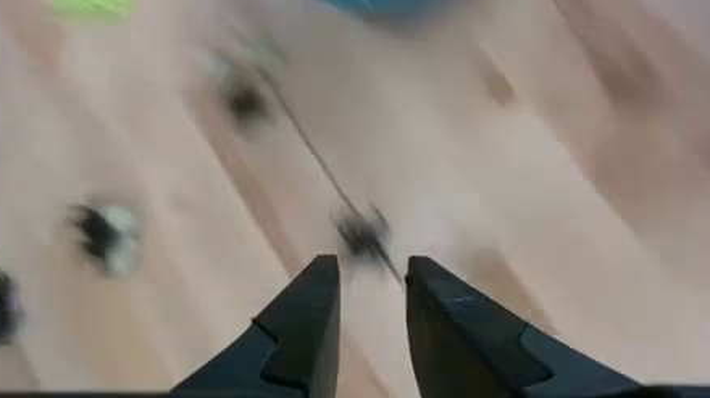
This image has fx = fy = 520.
depth from camera for the spot at 10,110
No need to be exact. Its depth is about 32 centimetres.
How far does the camera sit from the spot at 15,115? No need to be exact. About 32 centimetres from the camera.
Length of the straight line joining the spot at 534,186 and the spot at 155,184? No need to be exact. The distance is about 19 centimetres.
Which of the spot at 155,184 and the spot at 662,279 is at the greater distance from the camera? The more distant is the spot at 155,184.
Could you estimate how far the spot at 305,126 is from the camera? No need to be exact. Estimated at 25 centimetres.
How far away does the spot at 459,199 sit from the point where this was shot? No need to be exact. The spot at 459,199 sits about 22 centimetres away.
